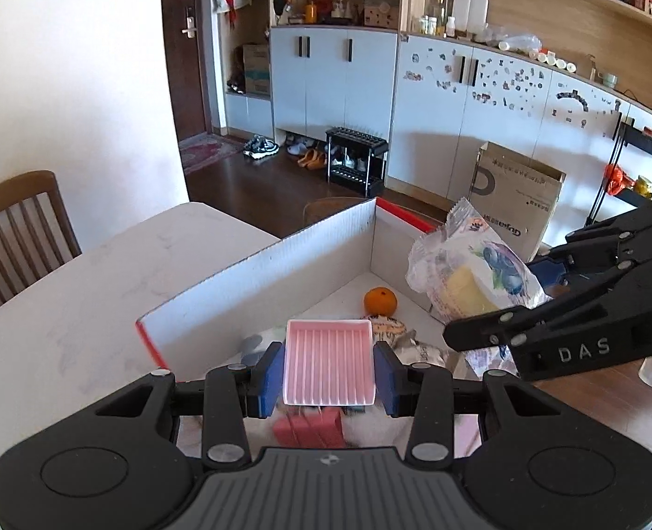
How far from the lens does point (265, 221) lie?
187.1 cm

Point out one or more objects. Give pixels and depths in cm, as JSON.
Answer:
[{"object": "table", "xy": [77, 291], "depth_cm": 39.2}, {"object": "pink ribbed tray", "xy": [329, 362], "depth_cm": 12.3}]

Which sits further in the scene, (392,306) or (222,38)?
(222,38)

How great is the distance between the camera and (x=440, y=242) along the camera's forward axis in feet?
0.504

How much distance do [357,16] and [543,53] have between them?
120.8 cm

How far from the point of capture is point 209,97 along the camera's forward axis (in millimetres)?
2706

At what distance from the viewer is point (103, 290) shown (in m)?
0.398

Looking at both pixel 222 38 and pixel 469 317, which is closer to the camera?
pixel 469 317

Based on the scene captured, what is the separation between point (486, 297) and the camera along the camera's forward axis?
14.0 centimetres

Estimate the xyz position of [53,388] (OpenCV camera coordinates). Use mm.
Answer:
(-302, 136, 279)

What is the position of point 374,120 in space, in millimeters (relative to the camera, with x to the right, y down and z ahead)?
(287, -855, 1920)

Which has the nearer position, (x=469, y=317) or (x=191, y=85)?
(x=469, y=317)

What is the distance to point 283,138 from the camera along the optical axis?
2569 mm

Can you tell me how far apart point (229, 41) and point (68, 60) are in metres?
2.081

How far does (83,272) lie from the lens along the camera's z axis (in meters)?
0.422

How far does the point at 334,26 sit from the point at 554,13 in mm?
1271

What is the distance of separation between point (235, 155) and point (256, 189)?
0.617 meters

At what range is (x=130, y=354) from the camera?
328mm
